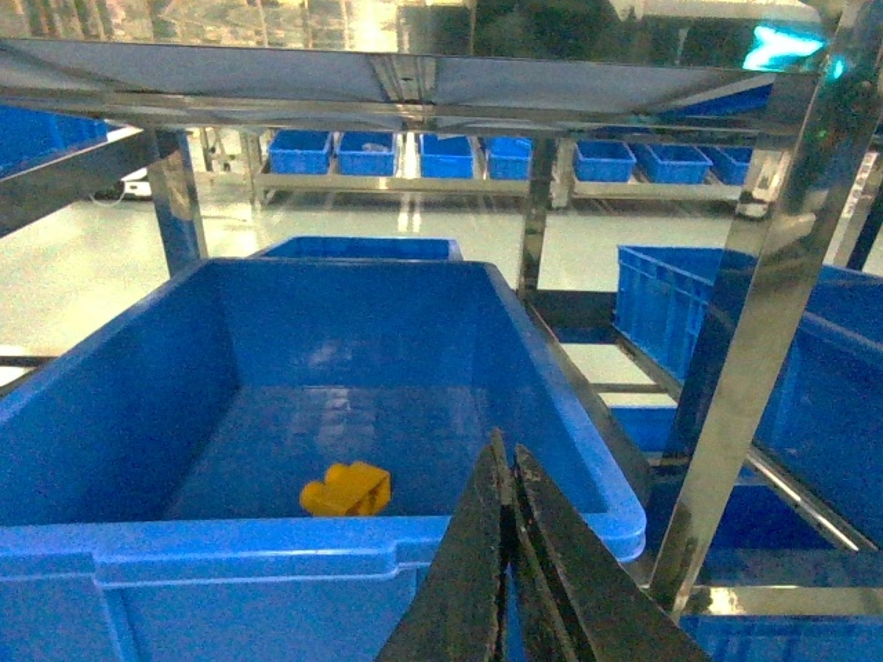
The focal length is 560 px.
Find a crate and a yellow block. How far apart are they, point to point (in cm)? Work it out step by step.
Crate: at (175, 497), depth ~ 52.6 cm
Yellow block: at (356, 488), depth ~ 48.8 cm
Offset across the image ~ 17.8 cm
Depth offset = 52.6 - 48.8 = 3.8 cm
Straight-line distance = sqrt(offset across the image**2 + depth offset**2) = sqrt(17.8**2 + 3.8**2) = 18.2 cm
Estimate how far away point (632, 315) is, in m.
1.06
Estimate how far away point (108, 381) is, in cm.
42.6
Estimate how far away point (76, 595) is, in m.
0.23
